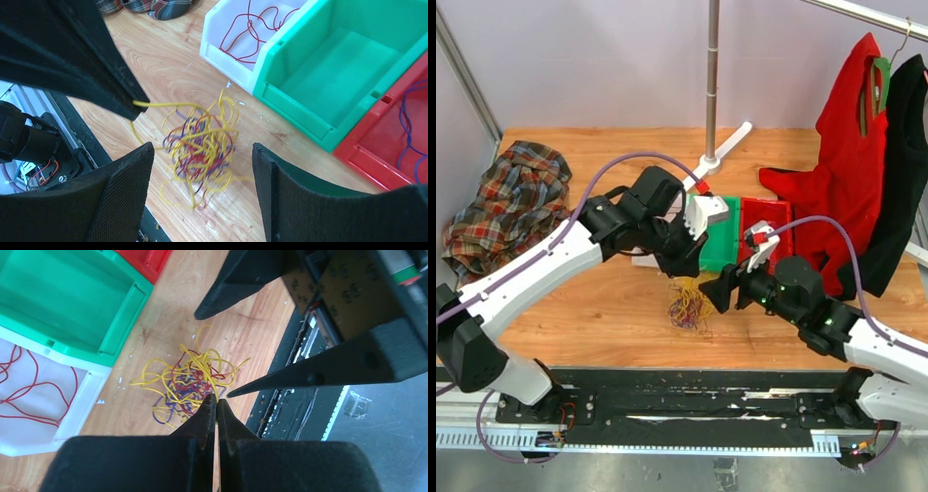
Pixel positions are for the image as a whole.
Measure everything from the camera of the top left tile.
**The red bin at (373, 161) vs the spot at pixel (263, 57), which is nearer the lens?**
red bin at (373, 161)

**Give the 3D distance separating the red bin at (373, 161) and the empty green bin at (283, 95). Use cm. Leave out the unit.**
11

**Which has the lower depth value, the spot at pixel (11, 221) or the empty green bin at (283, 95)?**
spot at pixel (11, 221)

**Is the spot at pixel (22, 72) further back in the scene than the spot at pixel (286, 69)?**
no

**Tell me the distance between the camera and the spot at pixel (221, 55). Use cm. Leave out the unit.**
32

